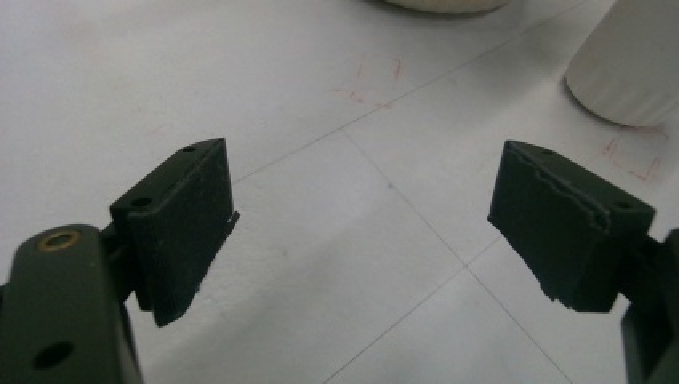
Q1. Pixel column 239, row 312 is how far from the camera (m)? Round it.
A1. 0.13

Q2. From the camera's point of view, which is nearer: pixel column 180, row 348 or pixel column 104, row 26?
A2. pixel column 180, row 348

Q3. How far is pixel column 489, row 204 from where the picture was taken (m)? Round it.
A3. 0.17

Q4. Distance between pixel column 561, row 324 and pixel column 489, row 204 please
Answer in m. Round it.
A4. 0.06

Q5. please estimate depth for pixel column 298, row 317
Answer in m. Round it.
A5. 0.14

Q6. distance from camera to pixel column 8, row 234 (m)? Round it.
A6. 0.14

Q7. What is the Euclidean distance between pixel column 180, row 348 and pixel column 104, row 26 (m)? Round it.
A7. 0.20

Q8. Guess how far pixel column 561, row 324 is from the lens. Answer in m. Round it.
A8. 0.14

